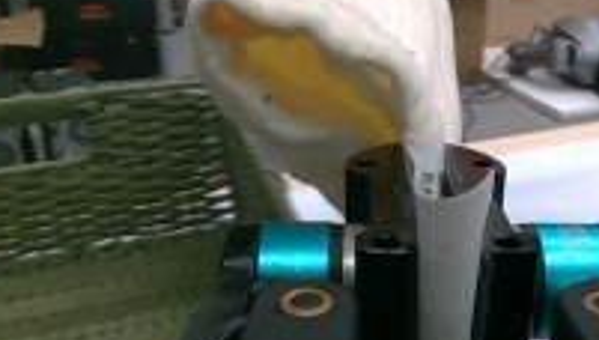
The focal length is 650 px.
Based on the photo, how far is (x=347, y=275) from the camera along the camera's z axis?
0.278ft

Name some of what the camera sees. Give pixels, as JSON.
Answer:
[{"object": "cloth", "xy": [350, 37]}]

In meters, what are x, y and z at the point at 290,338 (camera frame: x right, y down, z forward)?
(-0.001, 0.017, 0.065)

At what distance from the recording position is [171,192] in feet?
1.489

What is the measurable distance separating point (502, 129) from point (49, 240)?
6.693ft

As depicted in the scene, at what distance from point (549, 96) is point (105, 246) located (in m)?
2.341

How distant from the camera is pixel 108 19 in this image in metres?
2.632

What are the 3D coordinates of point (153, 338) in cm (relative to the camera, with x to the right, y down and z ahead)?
(-8.2, 9.6, 37.4)

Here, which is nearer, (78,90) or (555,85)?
(78,90)

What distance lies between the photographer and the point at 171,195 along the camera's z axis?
0.455 metres

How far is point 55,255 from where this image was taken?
449 millimetres

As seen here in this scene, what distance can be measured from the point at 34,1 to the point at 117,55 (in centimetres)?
36.0

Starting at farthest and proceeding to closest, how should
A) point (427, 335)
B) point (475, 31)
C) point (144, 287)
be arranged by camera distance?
1. point (475, 31)
2. point (144, 287)
3. point (427, 335)

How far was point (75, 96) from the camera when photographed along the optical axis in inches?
16.46

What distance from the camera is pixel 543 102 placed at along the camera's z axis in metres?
2.422

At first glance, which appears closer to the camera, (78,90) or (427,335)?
(427,335)

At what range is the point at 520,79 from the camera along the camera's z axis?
265.1 centimetres

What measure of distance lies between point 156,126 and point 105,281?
105 mm
